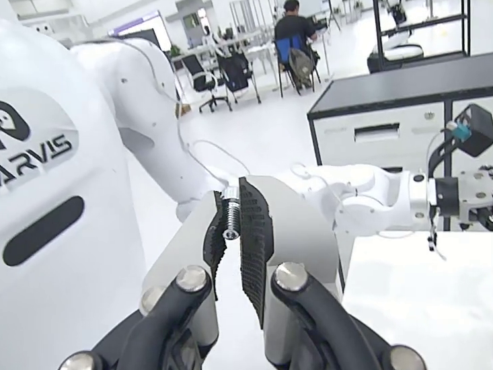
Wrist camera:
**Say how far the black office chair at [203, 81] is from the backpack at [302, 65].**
156.4 cm

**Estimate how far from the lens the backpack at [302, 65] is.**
435.4 cm

